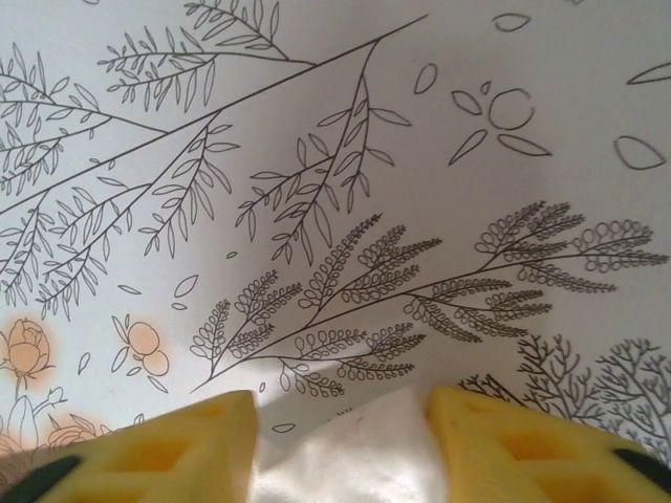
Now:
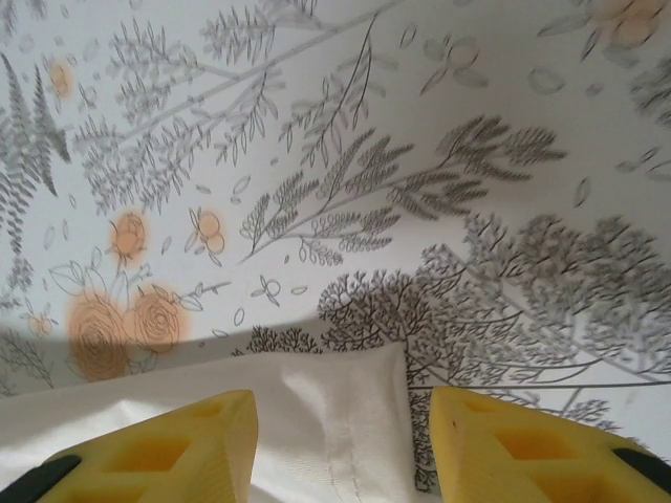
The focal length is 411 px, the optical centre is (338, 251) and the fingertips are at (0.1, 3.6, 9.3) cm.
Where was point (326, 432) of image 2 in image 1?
out of view
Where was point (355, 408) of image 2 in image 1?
out of view
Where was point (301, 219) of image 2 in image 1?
[279, 335]
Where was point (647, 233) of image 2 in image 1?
out of view
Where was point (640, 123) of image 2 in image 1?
out of view
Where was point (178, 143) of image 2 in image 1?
[84, 222]
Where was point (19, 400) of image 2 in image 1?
out of view
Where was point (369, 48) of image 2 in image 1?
[366, 95]
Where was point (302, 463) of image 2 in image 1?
out of view
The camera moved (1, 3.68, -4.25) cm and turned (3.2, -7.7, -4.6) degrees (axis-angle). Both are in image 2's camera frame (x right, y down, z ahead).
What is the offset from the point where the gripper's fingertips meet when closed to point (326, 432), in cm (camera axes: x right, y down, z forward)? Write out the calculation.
In image 1: out of view, so can't triangulate
Estimated depth ~ 13.2 cm
Right of the camera = (x - centre x) * depth / focal length = (326 - 338) * 13.2 / 411 = -0.4 cm
Down from the camera = (y - centre y) * depth / focal length = (432 - 251) * 13.2 / 411 = 5.8 cm
From the fingertips = (right, down, depth) - fingertips = (-0.4, 5.8, 13.2) - (0.1, 3.6, 9.3) = (-0.5, 2.2, 3.9) cm
Would the fingertips close on that exact spot? no
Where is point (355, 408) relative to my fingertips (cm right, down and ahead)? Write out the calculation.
In image 1: out of view, so can't triangulate
Estimated depth ~ 13.0 cm
Right of the camera = (x - centre x) * depth / focal length = (355 - 338) * 13.0 / 411 = 0.5 cm
Down from the camera = (y - centre y) * depth / focal length = (408 - 251) * 13.0 / 411 = 5.0 cm
From the fingertips = (right, down, depth) - fingertips = (0.5, 5.0, 13.0) - (0.1, 3.6, 9.3) = (0.4, 1.4, 3.7) cm
Would the fingertips close on that exact spot? no
